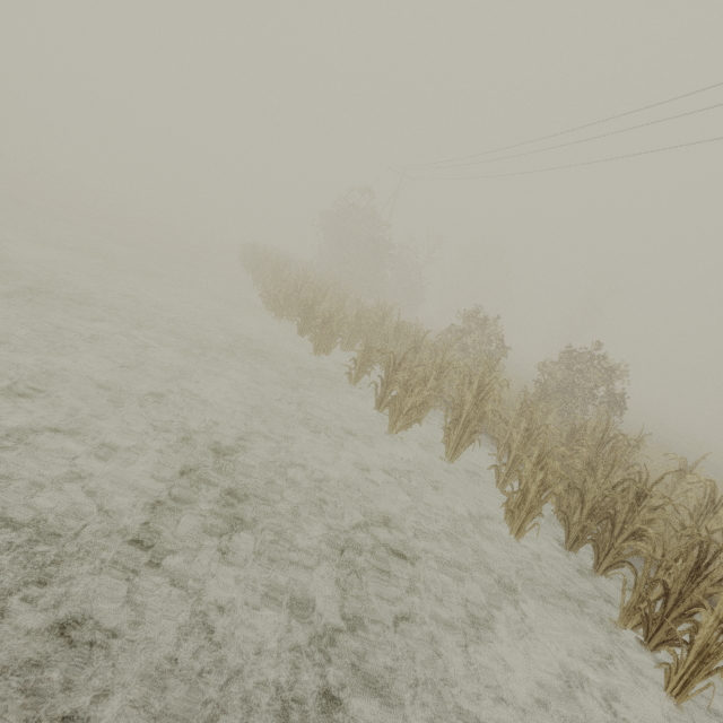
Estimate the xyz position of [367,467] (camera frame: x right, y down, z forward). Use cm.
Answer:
(9, 157, 536)

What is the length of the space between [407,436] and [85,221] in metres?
20.2

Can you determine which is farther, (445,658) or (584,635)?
(584,635)

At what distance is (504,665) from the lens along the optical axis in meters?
3.04

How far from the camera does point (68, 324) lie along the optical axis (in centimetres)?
609

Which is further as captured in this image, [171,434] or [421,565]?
[171,434]

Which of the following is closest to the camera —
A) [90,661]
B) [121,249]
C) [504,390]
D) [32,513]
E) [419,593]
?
[90,661]

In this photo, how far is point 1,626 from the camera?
2041 millimetres

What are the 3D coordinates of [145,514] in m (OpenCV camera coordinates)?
(-1.86, 1.32, 3.11)

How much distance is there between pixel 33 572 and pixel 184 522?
1012mm

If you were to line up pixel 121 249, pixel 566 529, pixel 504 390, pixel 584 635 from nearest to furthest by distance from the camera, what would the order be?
pixel 584 635, pixel 566 529, pixel 504 390, pixel 121 249

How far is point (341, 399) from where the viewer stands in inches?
304

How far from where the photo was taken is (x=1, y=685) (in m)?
1.82

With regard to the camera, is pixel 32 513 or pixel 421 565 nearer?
pixel 32 513

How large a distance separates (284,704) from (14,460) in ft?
9.72

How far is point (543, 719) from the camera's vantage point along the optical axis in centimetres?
273

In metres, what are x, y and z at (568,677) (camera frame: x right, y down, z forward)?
(1.82, 2.78, 3.18)

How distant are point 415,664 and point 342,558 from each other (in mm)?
1025

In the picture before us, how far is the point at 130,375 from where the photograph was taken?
526cm

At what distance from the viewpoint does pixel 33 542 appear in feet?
8.33

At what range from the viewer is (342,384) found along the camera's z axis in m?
8.71
